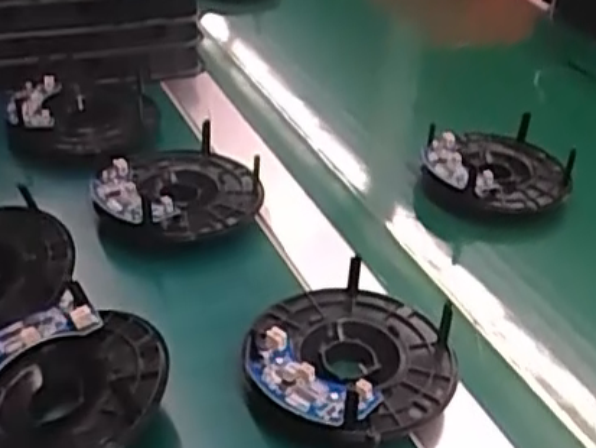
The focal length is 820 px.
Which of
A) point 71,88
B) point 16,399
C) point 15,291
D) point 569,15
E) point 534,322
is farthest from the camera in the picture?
point 569,15

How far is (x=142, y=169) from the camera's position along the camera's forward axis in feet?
1.73

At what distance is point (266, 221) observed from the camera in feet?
1.65

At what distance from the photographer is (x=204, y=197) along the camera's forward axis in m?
0.51

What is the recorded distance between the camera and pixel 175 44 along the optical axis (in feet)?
2.25

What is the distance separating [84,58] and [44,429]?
0.38 m

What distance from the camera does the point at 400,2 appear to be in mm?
1210

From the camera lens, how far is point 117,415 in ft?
1.12

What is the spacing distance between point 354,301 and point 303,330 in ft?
0.12

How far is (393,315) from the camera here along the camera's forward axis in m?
0.42

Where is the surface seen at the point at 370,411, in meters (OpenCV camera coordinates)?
(0.032, 0.083, 0.360)

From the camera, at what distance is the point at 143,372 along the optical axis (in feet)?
1.18

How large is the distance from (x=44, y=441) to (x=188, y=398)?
0.07 metres

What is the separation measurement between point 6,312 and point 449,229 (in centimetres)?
29.1

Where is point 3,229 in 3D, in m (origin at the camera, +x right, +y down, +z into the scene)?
(-0.160, 0.003, 0.449)

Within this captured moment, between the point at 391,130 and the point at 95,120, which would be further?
the point at 391,130

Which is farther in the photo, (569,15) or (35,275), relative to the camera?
(569,15)

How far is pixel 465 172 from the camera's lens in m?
0.55

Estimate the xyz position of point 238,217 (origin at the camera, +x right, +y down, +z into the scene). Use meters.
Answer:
(-0.036, -0.004, 0.495)

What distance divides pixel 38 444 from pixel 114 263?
14.0 centimetres

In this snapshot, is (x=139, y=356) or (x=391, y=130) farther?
(x=391, y=130)

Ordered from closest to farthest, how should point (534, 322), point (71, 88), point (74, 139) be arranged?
point (534, 322)
point (74, 139)
point (71, 88)

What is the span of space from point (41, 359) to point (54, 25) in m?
0.33
